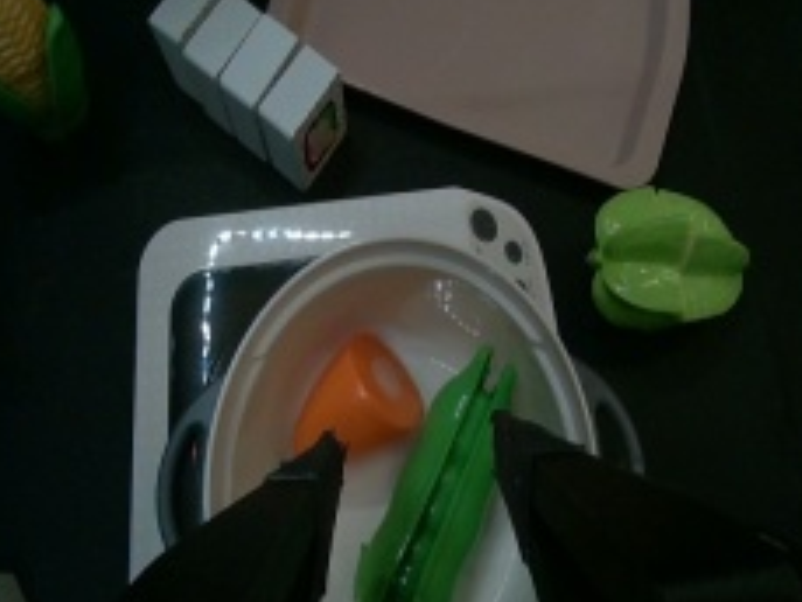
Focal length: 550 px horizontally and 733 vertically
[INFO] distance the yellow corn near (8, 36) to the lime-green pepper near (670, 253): 11.4 inches
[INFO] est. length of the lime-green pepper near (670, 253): 2.7 inches
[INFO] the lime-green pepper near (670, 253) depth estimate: 9.1 inches
